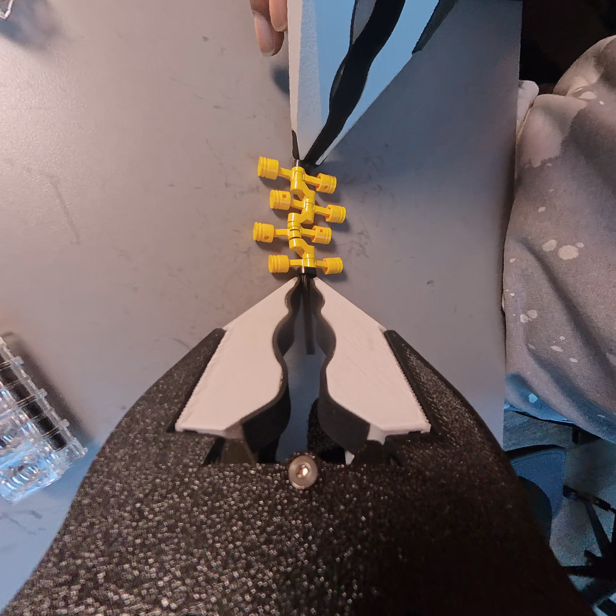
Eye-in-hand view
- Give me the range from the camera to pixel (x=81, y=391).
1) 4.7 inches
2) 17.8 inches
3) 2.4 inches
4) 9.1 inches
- 1
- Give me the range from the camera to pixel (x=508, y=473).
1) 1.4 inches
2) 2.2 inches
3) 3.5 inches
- 2
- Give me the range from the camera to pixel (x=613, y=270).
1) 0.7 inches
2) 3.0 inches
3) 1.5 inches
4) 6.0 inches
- 4
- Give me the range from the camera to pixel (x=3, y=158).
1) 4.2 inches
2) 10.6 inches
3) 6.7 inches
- 1
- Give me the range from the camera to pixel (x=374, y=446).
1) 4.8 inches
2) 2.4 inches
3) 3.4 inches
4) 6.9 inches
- 2
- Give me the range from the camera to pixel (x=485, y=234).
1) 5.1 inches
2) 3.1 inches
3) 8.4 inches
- 3
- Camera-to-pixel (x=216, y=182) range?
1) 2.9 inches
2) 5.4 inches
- 2
